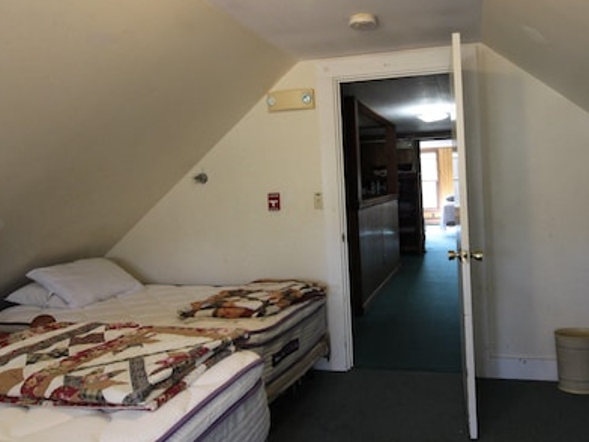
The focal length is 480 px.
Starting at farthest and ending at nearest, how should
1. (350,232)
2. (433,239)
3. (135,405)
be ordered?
(433,239) → (350,232) → (135,405)

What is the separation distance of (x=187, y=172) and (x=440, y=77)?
7.33 feet

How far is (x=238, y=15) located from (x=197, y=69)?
0.39m

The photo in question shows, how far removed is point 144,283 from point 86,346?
2.05 m

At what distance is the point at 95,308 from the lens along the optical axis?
310cm

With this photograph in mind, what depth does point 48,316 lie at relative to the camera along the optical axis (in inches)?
110

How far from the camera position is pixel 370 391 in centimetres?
299

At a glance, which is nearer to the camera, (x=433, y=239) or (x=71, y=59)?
(x=71, y=59)

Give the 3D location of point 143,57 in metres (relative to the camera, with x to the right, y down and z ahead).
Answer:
(-0.69, -0.76, 2.28)

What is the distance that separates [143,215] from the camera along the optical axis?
12.3 ft

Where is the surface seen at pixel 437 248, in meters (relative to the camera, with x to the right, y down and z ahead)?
(2.59, 0.50, 8.48)

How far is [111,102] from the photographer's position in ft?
7.90

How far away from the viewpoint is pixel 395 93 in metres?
4.83

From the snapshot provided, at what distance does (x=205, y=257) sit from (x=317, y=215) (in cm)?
93

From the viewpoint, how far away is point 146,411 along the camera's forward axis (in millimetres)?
1429

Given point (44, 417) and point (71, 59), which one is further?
point (71, 59)

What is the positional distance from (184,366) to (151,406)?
6.9 inches

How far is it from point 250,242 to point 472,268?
1541mm

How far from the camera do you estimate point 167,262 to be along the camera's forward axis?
376 cm

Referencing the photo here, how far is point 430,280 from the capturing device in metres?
5.98

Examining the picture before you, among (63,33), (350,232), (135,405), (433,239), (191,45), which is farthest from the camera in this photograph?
(433,239)

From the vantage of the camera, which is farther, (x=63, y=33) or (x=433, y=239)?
(x=433, y=239)

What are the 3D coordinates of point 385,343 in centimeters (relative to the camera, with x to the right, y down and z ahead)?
(73, 96, 383)
